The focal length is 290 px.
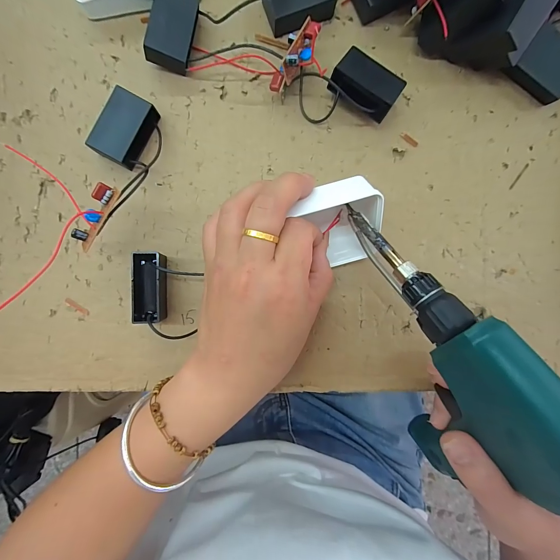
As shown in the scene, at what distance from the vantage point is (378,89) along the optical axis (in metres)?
0.198

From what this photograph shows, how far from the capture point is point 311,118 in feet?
0.733

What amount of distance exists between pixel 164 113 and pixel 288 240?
0.155 metres

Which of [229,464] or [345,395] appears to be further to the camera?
[345,395]

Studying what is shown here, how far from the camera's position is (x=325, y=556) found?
0.585 ft

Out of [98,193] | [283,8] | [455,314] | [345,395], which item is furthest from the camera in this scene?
[345,395]

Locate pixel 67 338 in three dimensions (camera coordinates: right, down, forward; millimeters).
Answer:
(-159, 44, 217)

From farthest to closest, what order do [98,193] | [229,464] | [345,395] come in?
[345,395]
[229,464]
[98,193]

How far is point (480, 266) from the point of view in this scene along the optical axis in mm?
225

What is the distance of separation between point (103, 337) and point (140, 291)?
5.4cm

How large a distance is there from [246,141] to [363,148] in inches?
3.54

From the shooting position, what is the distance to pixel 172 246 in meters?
0.221

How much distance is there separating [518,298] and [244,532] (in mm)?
258

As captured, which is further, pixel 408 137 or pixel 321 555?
pixel 408 137

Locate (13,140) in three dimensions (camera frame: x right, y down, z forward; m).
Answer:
(-0.199, -0.104, 0.216)

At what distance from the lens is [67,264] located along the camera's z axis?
0.216 m

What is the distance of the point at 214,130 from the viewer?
221mm

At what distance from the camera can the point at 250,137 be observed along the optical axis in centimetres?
22.2

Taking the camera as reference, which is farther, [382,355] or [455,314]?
[382,355]

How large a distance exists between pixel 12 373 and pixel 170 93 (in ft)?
0.792

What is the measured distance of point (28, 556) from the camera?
6.79 inches

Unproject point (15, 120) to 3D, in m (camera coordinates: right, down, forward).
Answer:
(-0.199, -0.120, 0.217)

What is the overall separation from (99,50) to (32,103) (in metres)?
0.065
